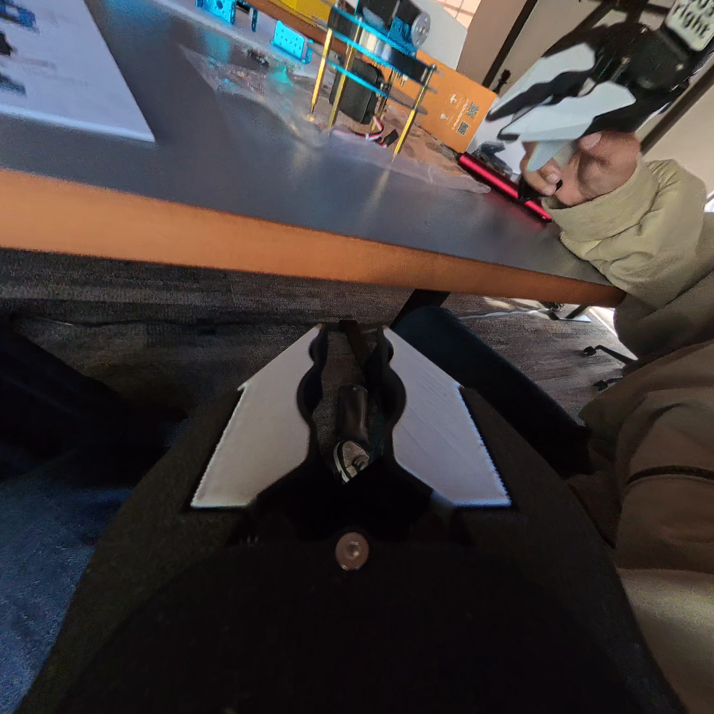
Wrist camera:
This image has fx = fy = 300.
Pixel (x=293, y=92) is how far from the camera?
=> About 32.0 centimetres
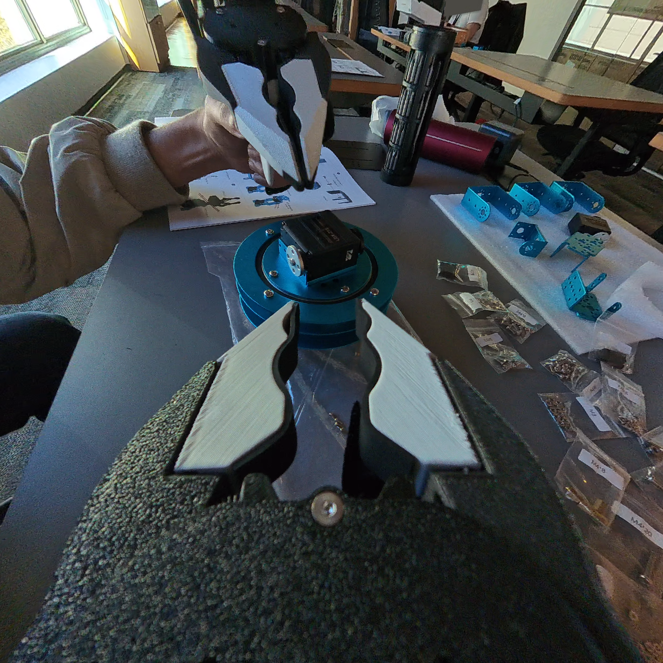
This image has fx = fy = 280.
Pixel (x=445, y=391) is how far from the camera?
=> About 8.2 centimetres
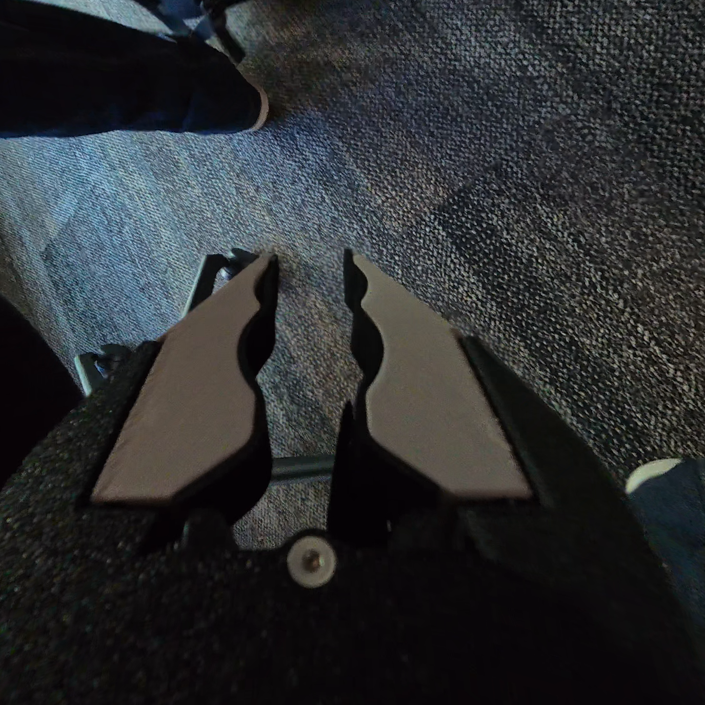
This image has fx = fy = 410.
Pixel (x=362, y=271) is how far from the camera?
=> About 11.7 centimetres
